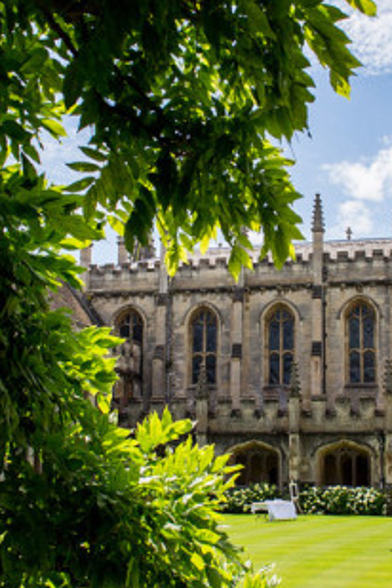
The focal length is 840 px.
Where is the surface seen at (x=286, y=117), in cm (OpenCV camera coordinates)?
(23, -45, 209)

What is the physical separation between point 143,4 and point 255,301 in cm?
3363

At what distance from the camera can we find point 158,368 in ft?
118

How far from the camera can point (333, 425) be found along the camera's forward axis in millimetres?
30447

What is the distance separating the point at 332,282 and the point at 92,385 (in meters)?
32.0

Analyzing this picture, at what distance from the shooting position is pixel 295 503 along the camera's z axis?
1109 inches

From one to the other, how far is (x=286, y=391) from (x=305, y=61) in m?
33.0

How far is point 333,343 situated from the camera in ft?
112

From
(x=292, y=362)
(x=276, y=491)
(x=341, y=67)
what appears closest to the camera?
(x=341, y=67)

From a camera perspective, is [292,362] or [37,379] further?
[292,362]

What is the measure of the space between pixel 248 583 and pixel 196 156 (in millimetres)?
1607

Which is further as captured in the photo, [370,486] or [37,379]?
[370,486]

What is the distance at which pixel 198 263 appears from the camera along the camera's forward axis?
36491 millimetres

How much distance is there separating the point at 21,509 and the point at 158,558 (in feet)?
1.38

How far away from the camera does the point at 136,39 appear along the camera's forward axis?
2.00 m

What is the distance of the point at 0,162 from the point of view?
2684mm

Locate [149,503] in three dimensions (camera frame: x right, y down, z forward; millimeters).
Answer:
(-137, 632, 2558)

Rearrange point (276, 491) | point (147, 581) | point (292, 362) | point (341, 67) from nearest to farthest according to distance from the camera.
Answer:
1. point (341, 67)
2. point (147, 581)
3. point (276, 491)
4. point (292, 362)

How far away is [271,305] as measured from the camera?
35.3 m

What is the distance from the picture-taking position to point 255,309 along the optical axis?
35.4 meters

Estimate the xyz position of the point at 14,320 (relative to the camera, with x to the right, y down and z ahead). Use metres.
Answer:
(-0.50, 0.07, 2.38)

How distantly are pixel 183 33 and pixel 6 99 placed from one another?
0.58 m

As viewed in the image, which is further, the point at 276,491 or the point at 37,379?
the point at 276,491
